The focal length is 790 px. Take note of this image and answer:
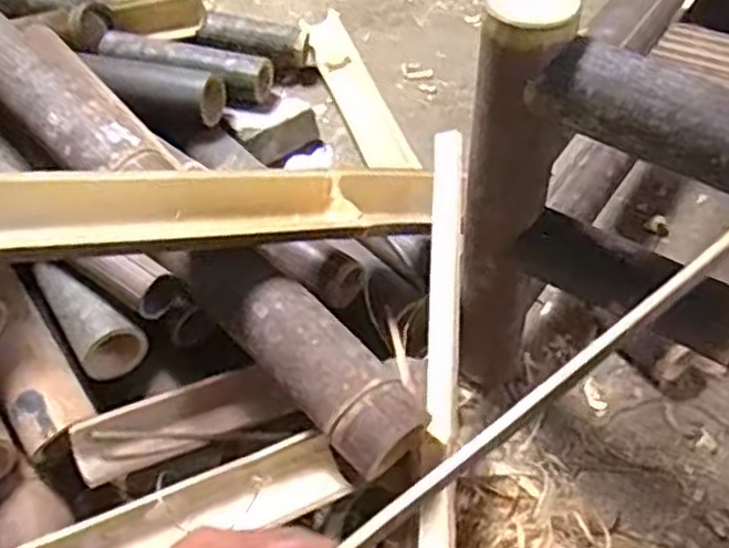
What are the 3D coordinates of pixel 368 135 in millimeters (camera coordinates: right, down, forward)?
(6, -204, 1162)

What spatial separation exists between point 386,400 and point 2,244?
1.102ft

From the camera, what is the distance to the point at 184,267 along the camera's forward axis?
0.766 metres

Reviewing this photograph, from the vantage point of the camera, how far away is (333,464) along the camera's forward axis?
75.1 centimetres

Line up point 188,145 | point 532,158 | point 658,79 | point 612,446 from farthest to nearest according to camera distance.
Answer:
point 188,145 → point 612,446 → point 532,158 → point 658,79

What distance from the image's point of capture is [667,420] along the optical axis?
2.777 feet

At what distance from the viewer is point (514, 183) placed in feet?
2.154

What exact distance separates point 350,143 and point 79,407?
0.570 metres

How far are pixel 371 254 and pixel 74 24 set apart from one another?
1.932 feet

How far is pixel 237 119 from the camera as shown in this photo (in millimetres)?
1090

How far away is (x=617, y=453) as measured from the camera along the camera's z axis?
0.828 m

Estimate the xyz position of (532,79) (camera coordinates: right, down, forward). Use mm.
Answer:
(120, -140, 567)

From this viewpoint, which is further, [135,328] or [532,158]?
[135,328]

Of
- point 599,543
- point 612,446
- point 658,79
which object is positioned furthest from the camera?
point 612,446

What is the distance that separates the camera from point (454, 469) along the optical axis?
39.3 centimetres

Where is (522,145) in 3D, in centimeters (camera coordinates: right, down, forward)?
(12.6, -10.3, 63.4)

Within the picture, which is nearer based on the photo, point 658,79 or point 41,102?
point 658,79

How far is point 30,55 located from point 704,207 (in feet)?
2.725

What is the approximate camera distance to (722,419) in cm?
83.9

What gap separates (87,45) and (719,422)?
0.973m

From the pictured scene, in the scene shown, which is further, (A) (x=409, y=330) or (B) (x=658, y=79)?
(A) (x=409, y=330)

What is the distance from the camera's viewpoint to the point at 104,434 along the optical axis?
0.755 meters

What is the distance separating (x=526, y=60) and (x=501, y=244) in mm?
187
